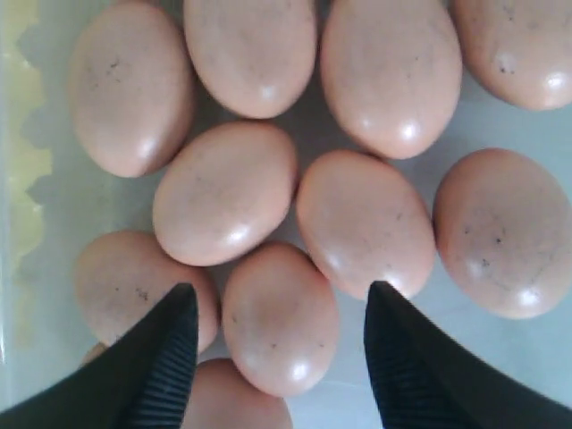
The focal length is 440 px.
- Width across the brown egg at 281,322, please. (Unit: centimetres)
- 4.1 cm.
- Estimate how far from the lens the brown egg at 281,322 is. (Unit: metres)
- 0.148 m.
